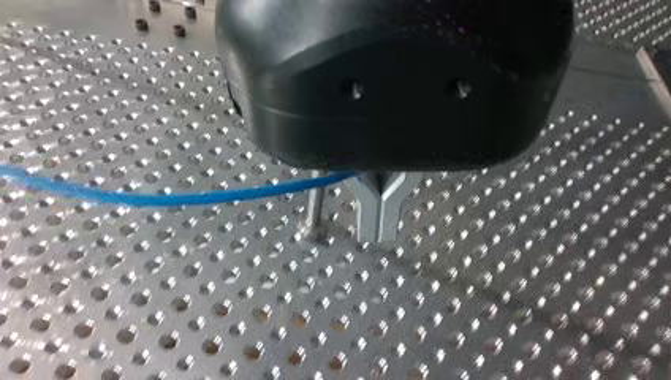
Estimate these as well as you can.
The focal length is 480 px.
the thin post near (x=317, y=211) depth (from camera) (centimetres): 26.1
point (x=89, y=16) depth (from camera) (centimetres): 38.7
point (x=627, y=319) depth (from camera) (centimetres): 26.0
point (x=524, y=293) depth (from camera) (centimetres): 26.2
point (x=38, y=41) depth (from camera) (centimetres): 36.0
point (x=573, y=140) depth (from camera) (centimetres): 35.9
